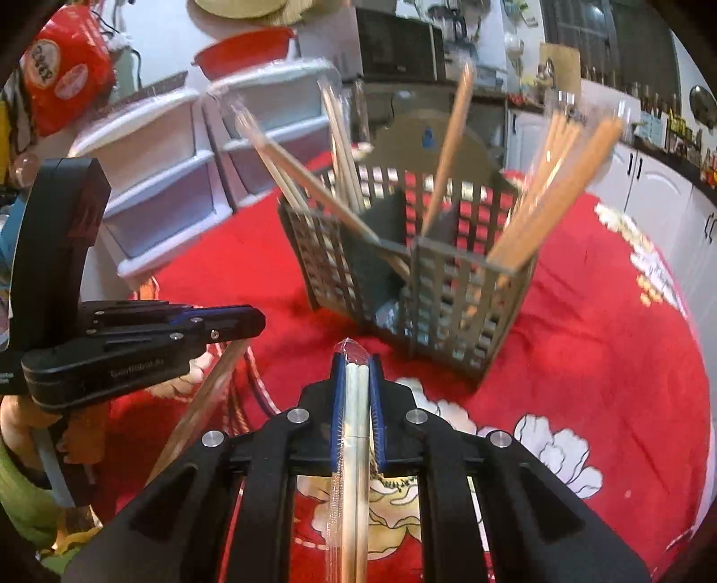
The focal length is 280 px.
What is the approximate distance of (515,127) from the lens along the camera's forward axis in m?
1.213

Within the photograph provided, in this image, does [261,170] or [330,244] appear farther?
[261,170]

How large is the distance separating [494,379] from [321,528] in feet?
0.512

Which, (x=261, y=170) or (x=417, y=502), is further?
(x=261, y=170)

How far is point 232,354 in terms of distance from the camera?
162mm

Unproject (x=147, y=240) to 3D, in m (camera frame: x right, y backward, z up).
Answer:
(-0.513, -0.524, 0.134)

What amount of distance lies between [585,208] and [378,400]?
512mm

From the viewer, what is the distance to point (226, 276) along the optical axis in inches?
12.34

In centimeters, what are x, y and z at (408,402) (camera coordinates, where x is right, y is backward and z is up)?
(1.8, -8.8, -3.7)

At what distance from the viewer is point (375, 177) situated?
0.214 metres

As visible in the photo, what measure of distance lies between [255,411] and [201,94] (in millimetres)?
665

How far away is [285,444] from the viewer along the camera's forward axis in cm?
6.4

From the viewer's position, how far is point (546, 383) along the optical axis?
0.539 feet

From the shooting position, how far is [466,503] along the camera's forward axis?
0.146ft

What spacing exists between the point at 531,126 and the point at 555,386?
5.478 feet

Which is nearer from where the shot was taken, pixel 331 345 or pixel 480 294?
pixel 480 294

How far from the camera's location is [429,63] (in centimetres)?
73.0

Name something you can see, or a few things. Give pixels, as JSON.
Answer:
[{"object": "red bag", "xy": [67, 67]}]
